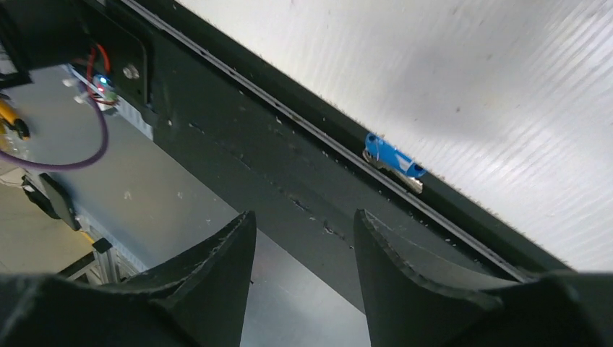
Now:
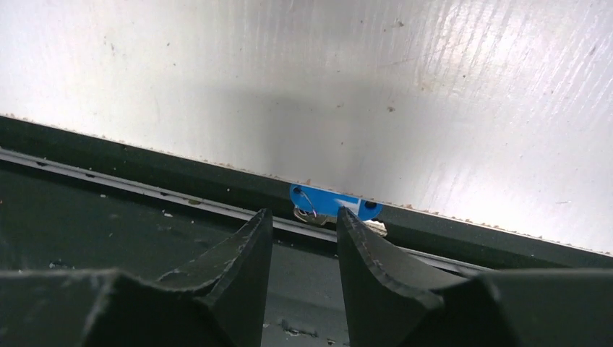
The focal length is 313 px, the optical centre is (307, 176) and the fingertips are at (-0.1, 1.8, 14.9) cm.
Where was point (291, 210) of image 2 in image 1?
[362, 149]
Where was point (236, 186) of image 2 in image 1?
[330, 118]
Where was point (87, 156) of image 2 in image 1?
[235, 59]
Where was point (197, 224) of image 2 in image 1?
[296, 135]
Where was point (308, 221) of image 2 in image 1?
[369, 162]
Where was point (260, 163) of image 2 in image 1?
[355, 111]
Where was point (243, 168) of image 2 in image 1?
[343, 110]
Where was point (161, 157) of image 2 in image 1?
[286, 80]
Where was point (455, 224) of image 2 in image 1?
[467, 201]
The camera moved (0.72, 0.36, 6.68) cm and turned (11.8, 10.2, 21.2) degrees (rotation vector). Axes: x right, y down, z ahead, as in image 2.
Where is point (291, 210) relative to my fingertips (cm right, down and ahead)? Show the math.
Same point in image 1: (362, 149)
Lens distortion: small, but the parallax is too slight for a reliable depth
Estimated depth ≈ 17.2 cm
Right of the camera = (x - centre x) × depth / focal length = (291 - 307) × 17.2 / 313 = -0.9 cm
Down from the camera = (y - centre y) × depth / focal length = (210 - 176) × 17.2 / 313 = 1.9 cm
Offset = (right, down, depth) - fingertips = (-0.9, 1.9, 17.2) - (-0.1, 1.8, 14.9) = (-0.8, 0.1, 2.3) cm
Between the fingers? maybe
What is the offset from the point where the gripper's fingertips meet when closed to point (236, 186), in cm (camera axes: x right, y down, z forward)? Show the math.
Same point in image 1: (330, 118)
Lens distortion: small
Without the rotation = (330, 118) rotated by (-11.8, -10.2, -21.2) degrees = (265, 188)
Disparity in x = 265 - 236 = 29 px
Pixels from centre = 265 - 307 = -42 px
Depth = (focal length × move right - pixels from centre × move ahead) / disparity = (313 × 0.72 - (-42) × 6.68) / 29 = (225.36 - (-280.56)) / 29 = 505.92 / 29 = 17.4 cm
Right of the camera = (x - centre x) × depth / focal length = (236 - 307) × 17.4 / 313 = -3.9 cm
Down from the camera = (y - centre y) × depth / focal length = (186 - 176) × 17.4 / 313 = 0.6 cm
Offset = (right, down, depth) - fingertips = (-3.9, 0.6, 17.4) - (-0.1, 1.8, 14.9) = (-3.8, -1.2, 2.5) cm
Between the fingers? no
